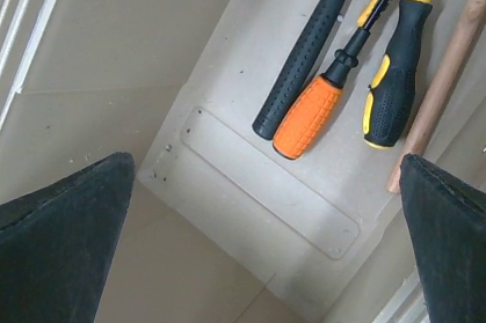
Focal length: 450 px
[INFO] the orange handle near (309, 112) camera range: 31.3 centimeters
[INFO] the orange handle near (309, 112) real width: 2.6 centimeters
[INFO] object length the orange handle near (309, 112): 6.3 centimeters
